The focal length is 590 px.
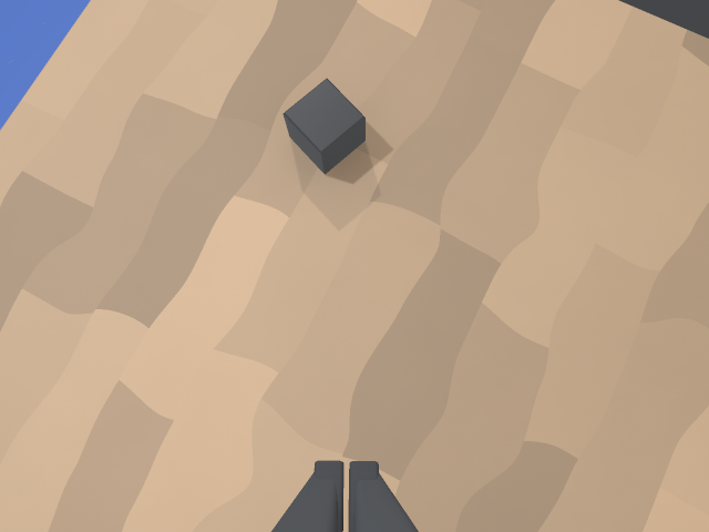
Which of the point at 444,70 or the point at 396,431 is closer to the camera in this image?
the point at 396,431

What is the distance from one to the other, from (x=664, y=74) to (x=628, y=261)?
4.51 inches

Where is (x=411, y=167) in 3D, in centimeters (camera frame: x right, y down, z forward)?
(3.2, -5.5, 33.3)

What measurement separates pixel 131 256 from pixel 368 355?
0.14 metres

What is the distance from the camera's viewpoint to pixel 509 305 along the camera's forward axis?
31.6 cm

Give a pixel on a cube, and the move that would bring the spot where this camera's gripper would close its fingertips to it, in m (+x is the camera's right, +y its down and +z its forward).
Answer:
(326, 125), offset (-0.013, -0.120, 0.183)

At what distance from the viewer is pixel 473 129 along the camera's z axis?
338 mm

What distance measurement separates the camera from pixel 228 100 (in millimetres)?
344

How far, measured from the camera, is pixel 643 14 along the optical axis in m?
0.35

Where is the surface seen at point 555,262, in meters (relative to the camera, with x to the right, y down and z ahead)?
(0.109, -0.002, 0.320)

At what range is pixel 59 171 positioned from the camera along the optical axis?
33.7 cm

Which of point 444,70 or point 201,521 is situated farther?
point 444,70

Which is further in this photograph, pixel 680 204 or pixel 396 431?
pixel 680 204

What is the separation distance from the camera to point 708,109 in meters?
0.34

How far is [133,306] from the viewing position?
31.9cm

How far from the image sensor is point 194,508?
0.30 m

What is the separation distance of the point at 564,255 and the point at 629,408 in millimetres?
85

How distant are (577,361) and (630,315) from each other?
0.04 m
